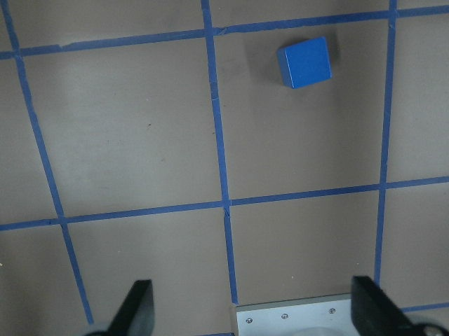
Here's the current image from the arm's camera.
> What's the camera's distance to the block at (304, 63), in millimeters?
386 millimeters
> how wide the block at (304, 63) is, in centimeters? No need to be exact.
6 centimeters
